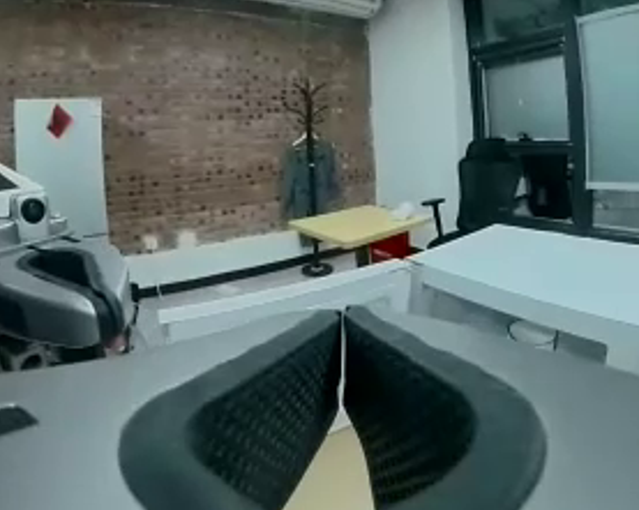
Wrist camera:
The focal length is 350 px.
**Which is the far one, the spot at pixel x=547, y=91 or the spot at x=536, y=335?**
spot at pixel x=547, y=91

**Who's closer to the camera, the spot at pixel x=617, y=70 or the spot at pixel x=474, y=54?**
spot at pixel x=617, y=70

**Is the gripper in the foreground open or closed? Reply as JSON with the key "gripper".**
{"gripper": "closed"}

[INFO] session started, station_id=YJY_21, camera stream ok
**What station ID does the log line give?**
YJY_21

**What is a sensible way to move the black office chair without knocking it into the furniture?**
Hold it by the backrest and push it slowly, keeping its armrests clear of the desks.

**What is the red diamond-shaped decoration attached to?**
The white panel by the brick wall

